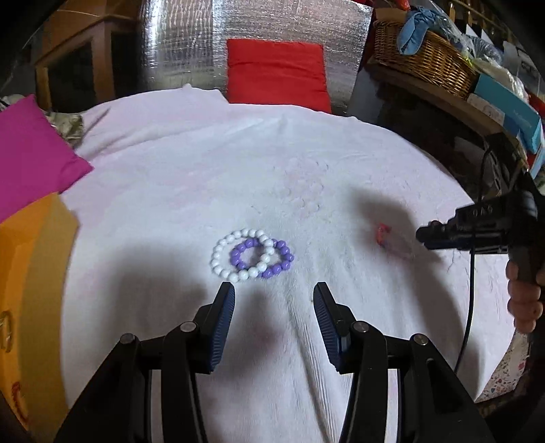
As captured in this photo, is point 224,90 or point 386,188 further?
point 224,90

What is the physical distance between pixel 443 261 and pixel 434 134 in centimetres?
89.4

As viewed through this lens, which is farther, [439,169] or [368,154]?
[439,169]

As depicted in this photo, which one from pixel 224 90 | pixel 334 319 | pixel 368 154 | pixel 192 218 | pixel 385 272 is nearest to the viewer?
pixel 334 319

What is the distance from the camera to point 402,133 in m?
0.89

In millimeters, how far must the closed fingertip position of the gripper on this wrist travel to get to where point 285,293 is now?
54

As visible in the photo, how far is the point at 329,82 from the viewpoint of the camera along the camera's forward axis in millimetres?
777

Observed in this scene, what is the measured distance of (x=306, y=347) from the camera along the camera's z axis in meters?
0.15

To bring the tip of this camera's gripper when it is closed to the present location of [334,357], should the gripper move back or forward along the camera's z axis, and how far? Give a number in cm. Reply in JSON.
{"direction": "back", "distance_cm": 6.2}

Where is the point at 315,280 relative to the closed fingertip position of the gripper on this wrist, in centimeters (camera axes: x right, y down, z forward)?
(4.1, 0.9, 6.0)

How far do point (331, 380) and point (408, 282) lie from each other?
138 millimetres

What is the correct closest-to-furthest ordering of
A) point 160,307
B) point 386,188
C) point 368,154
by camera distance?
point 160,307
point 386,188
point 368,154

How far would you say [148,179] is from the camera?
0.891 ft

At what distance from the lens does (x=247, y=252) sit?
20.6cm

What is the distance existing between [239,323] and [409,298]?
0.17 m

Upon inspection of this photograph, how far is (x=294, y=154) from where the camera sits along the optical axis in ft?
1.12

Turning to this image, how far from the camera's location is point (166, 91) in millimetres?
439

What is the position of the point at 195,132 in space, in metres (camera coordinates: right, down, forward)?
(-0.167, -0.222, 0.398)

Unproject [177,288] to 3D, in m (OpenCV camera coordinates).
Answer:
(-0.085, 0.049, 0.171)

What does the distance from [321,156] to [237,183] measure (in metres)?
0.17

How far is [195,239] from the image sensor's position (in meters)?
0.21

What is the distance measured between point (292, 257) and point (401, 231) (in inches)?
6.45

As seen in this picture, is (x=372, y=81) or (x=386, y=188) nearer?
(x=386, y=188)

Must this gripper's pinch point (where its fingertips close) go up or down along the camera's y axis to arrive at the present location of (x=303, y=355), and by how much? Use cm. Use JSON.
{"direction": "down", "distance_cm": 6.2}

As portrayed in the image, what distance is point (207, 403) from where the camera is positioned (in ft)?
0.37

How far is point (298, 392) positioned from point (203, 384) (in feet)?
0.24

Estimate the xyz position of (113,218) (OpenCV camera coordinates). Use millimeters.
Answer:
(-205, -20, 214)
